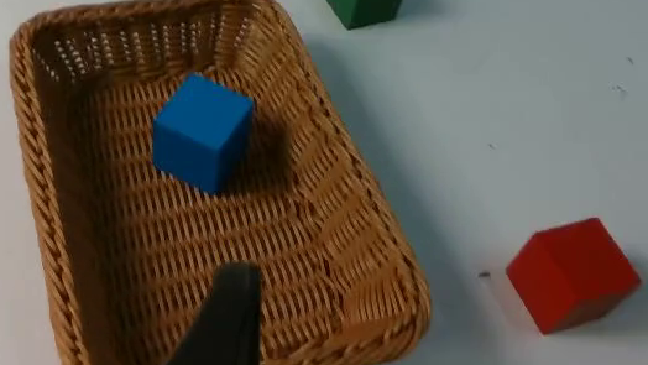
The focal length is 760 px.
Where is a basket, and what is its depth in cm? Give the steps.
Pixel: (353, 192)
Edge pixels: (35, 221), (364, 163)
Size in pixels = √((364 - 35)² + (221 - 163)²) = 334 px
Actual size ≈ 20.0 cm
Depth = focal length × actual size / size in pixels = 760 × 20.0 / 334 = 45.5 cm
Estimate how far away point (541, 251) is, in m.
0.474
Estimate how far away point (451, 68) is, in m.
0.638
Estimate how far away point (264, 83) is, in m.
0.573
